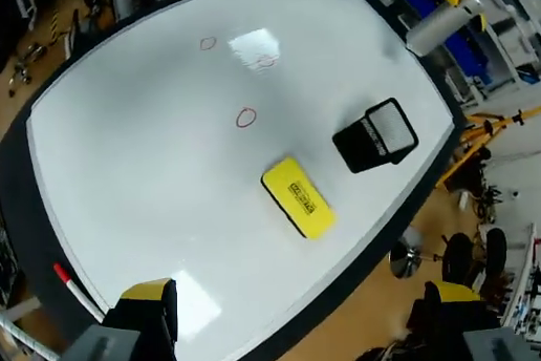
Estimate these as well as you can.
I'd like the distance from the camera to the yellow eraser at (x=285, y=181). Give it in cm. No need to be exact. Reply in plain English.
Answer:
The estimated depth of the yellow eraser at (x=285, y=181) from the camera is 28 cm.
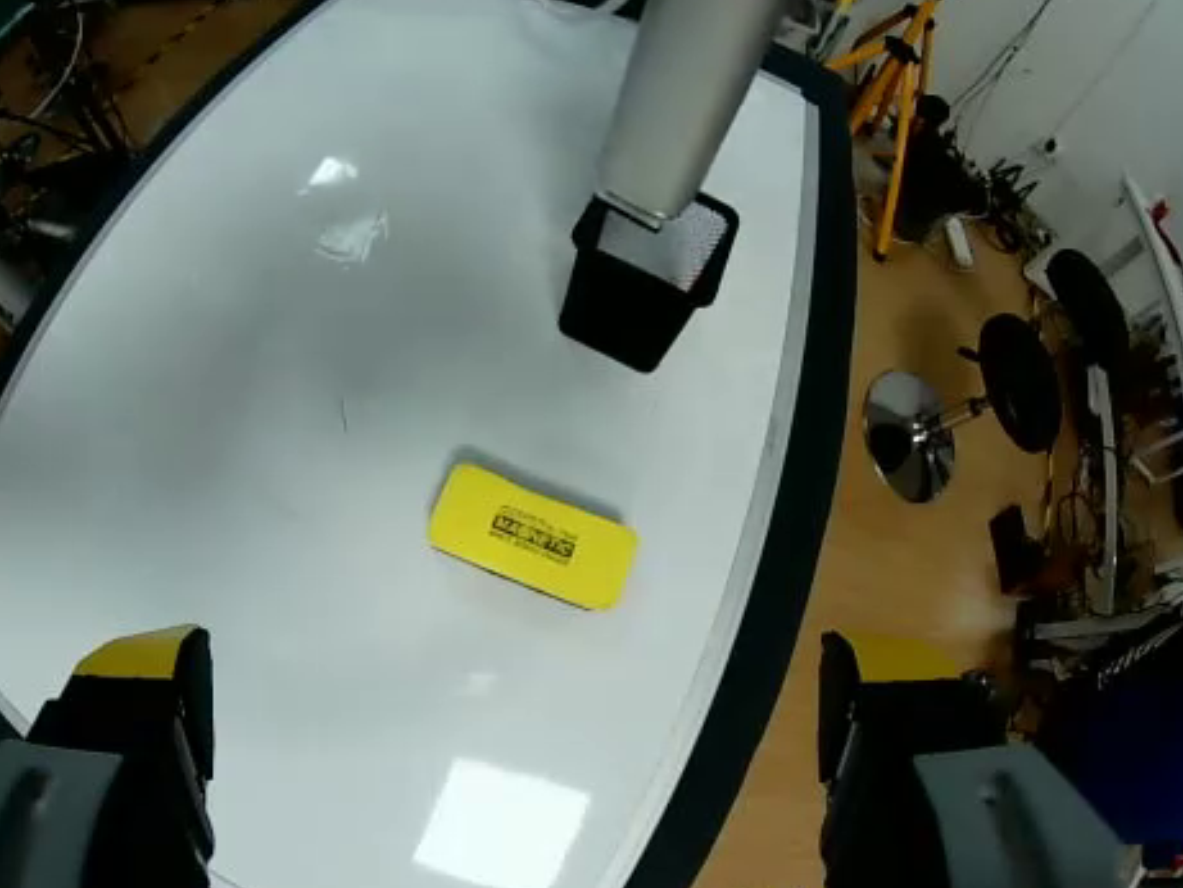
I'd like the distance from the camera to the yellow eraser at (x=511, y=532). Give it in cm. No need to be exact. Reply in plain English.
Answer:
The estimated depth of the yellow eraser at (x=511, y=532) from the camera is 28 cm.
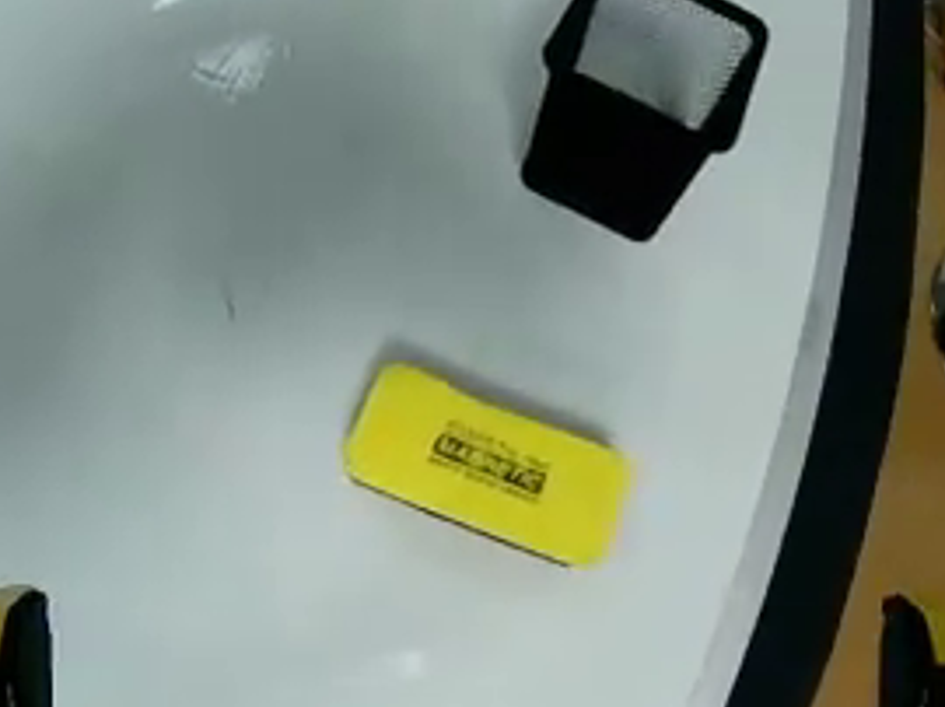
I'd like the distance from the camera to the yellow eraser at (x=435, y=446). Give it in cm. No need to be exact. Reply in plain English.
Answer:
The estimated depth of the yellow eraser at (x=435, y=446) from the camera is 28 cm.
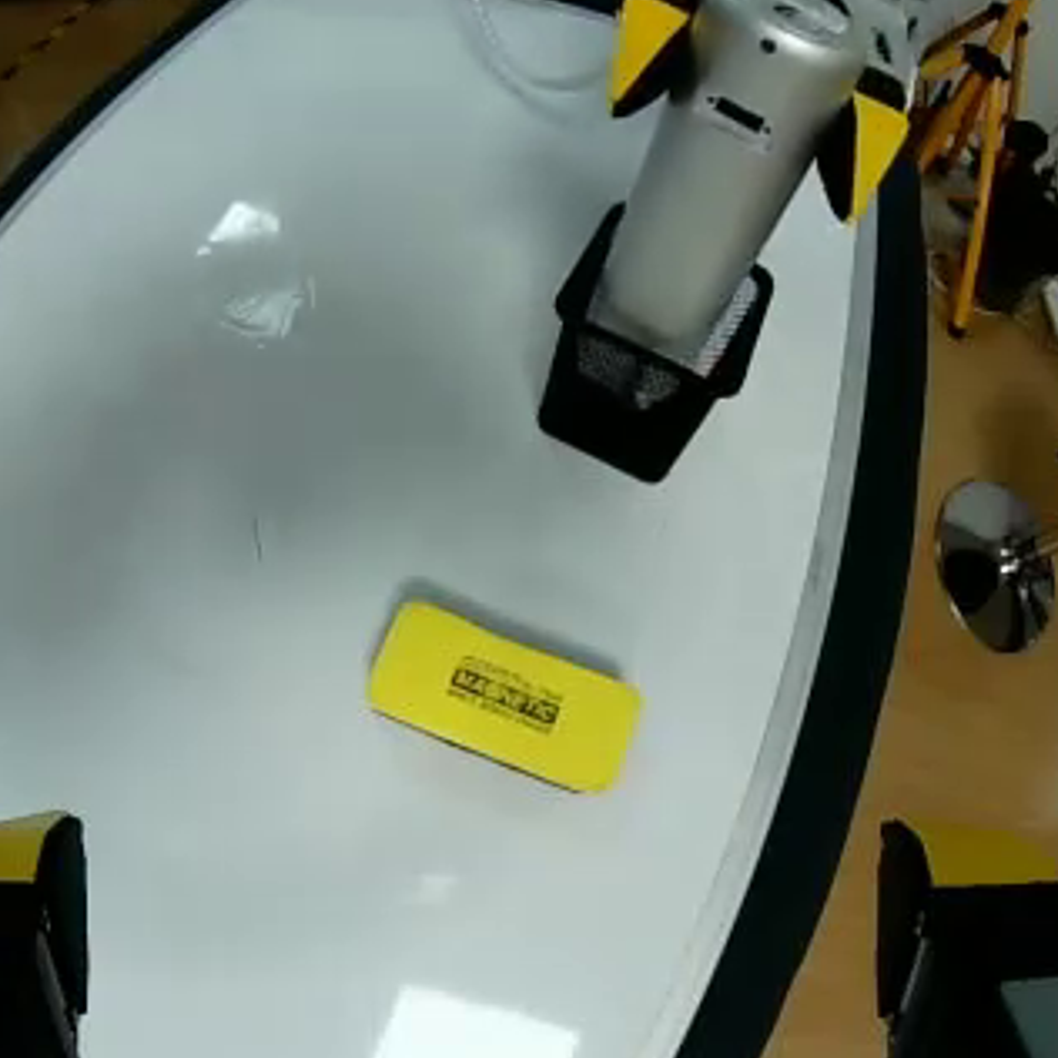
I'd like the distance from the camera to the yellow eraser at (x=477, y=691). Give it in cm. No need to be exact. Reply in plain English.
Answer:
The estimated depth of the yellow eraser at (x=477, y=691) from the camera is 28 cm.
